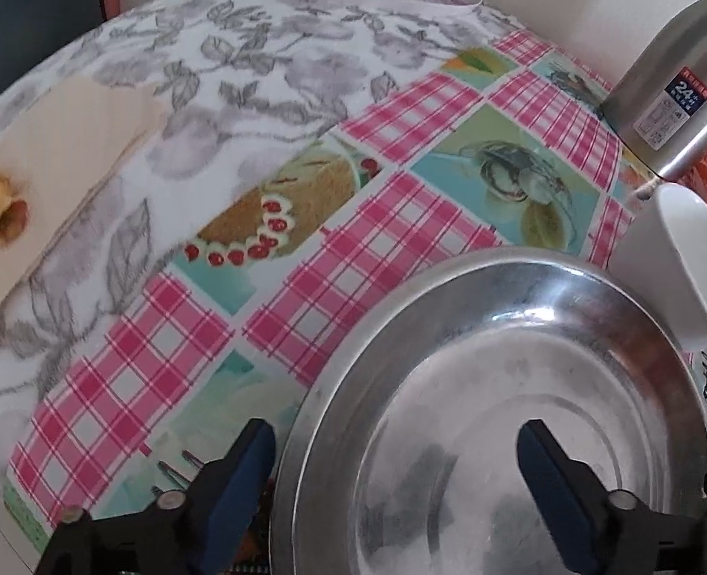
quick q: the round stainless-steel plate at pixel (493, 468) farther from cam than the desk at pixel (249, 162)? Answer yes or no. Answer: no
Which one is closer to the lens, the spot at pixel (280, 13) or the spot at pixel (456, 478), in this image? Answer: For the spot at pixel (280, 13) versus the spot at pixel (456, 478), closer to the camera is the spot at pixel (456, 478).
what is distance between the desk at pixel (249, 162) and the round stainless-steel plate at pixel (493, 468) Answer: The segment joining the desk at pixel (249, 162) and the round stainless-steel plate at pixel (493, 468) has a length of 19.2 centimetres.
